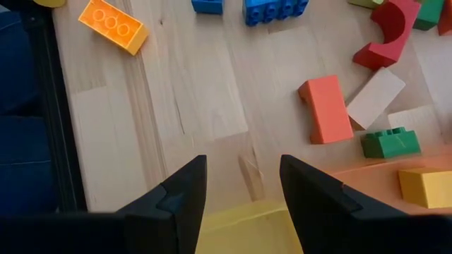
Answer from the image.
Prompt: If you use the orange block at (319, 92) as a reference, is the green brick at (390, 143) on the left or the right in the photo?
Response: right

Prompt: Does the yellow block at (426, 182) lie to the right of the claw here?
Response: yes

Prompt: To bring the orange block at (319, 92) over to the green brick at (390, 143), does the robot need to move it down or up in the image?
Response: down

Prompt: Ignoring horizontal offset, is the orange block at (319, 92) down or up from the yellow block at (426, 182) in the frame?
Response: up

